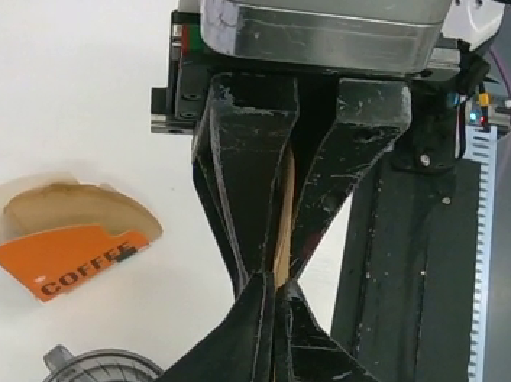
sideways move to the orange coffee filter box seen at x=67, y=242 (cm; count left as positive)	19.2
